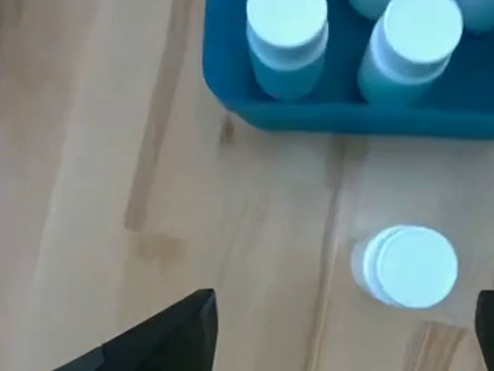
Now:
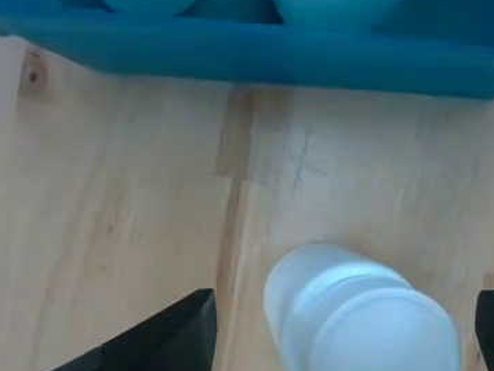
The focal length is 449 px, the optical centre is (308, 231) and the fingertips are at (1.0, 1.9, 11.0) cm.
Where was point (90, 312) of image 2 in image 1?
[250, 265]
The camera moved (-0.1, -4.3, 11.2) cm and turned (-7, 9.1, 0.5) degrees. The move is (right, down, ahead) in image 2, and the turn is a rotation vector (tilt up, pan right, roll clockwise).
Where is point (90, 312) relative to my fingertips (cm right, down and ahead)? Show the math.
Same point in image 1: (250, 265)
Lens distortion: small
Corrected for the turn = (250, 265) rotated by (7, -9.1, -0.5) degrees = (176, 211)
Shift in y = 211 - 312 = -101 px
Pixels from centre = 211 - 231 = -20 px
Depth = (focal length * move down - pixels from centre * move ahead) / shift = (449 * (-4.3) - (-20) * 11.2) / (-101) = (-1930.7 - (-224)) / (-101) = -1706.7 / (-101) = 16.9 cm
Right of the camera = (x - centre x) * depth / focal length = (90 - 308) * 16.9 / 449 = -8.2 cm
Down from the camera = (y - centre y) * depth / focal length = (312 - 231) * 16.9 / 449 = 3.0 cm
Offset = (right, down, depth) - fingertips = (-8.2, 3.0, 16.9) - (1.0, 1.9, 11.0) = (-9.2, 1.1, 5.9) cm
Between the fingers? no
